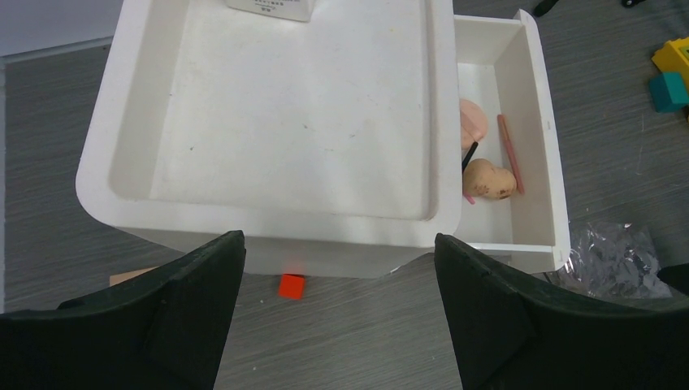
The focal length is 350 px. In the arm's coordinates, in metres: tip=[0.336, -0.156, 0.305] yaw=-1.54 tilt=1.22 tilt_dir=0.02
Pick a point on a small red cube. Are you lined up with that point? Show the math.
Small red cube: pixel (292, 282)
Spot straight below the gripper: (334, 292)
Offset right in the picture ≈ -0.047 m
Offset up in the picture ≈ 0.009 m
Picture right, in the arm's axes = (cos(yaw), sin(yaw)) = (cos(-1.54), sin(-1.54)) = (0.031, -1.000)
Picture up, in the arm's axes = (-sin(yaw), cos(yaw)) = (1.000, 0.031)
Move = offset right × picture right + offset up × picture up = -0.047 × (0.031, -1.000) + 0.009 × (1.000, 0.031) = (0.008, 0.047) m
Target = tip + move = (0.336, -0.156) + (0.008, 0.047) = (0.344, -0.109) m
Length of the move = √(0.008² + 0.047²) = 0.048 m
Lined up (within 0.02 m)? 0.048 ≥ 0.02, so no
